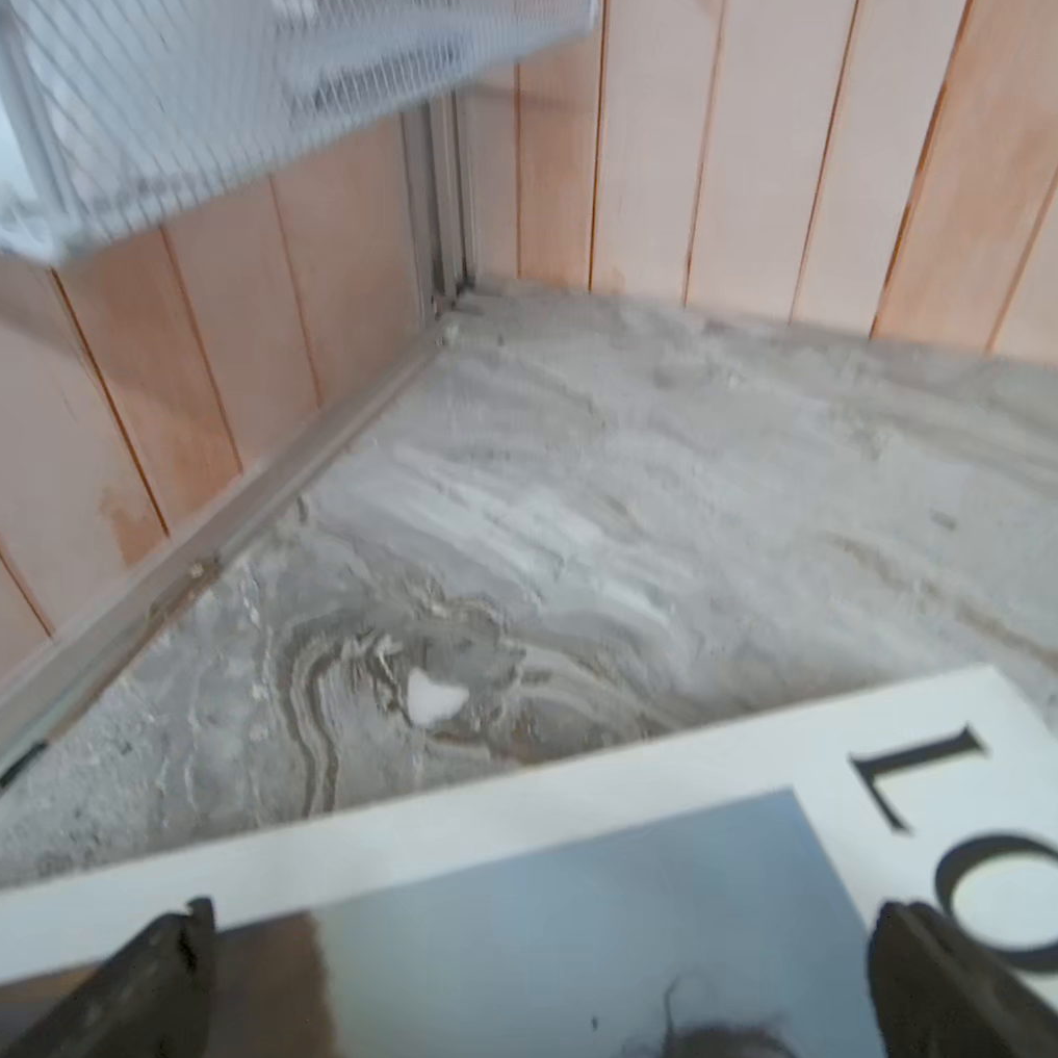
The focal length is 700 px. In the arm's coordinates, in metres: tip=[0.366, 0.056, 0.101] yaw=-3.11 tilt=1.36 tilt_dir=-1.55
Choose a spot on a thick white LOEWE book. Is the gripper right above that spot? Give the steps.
Thick white LOEWE book: at (487, 955)
Where the gripper would land: (546, 1035)
Gap right in the image ≈ -0.011 m
Gap up in the image ≈ 0.011 m
Image right, in the arm's axes = (cos(yaw), sin(yaw)) = (cos(-3.11), sin(-3.11)) = (-1.000, -0.032)
Image up, in the arm's axes = (-sin(yaw), cos(yaw)) = (0.032, -1.000)
Move = gap right × image right + gap up × image up = -0.011 × (-1.000, -0.032) + 0.011 × (0.032, -1.000) = (0.011, -0.011) m
Goal = tip + move = (0.366, 0.056) + (0.011, -0.011) = (0.377, 0.045) m
Distance to move = √(0.011² + (-0.011)²) = 0.016 m
Lined up (within 0.02 m)? 0.016 < 0.02, so yes
